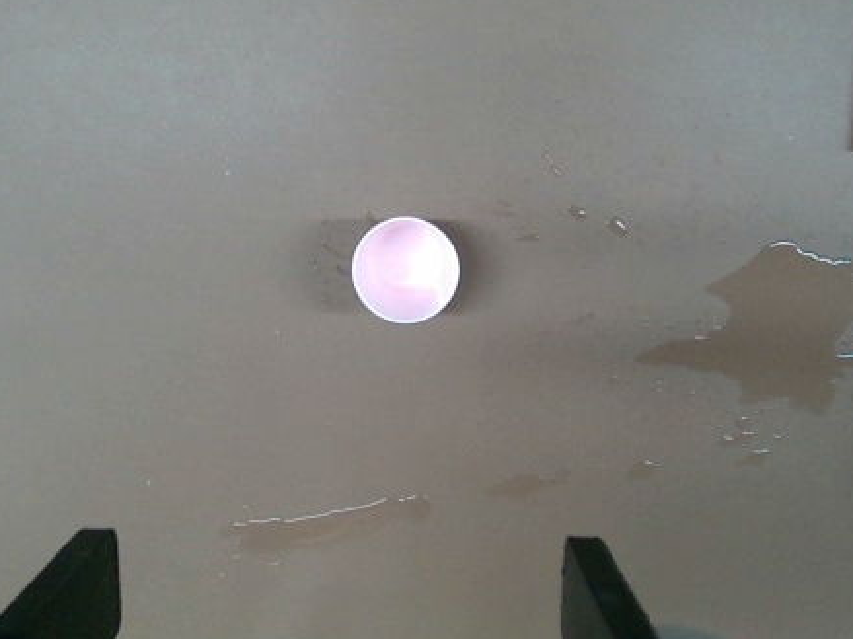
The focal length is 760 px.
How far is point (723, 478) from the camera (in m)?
0.654
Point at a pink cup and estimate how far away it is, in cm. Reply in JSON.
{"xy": [407, 269], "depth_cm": 62.2}
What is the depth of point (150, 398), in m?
0.656
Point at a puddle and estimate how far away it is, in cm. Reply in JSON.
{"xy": [793, 299], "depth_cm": 61.9}
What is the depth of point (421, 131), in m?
0.602
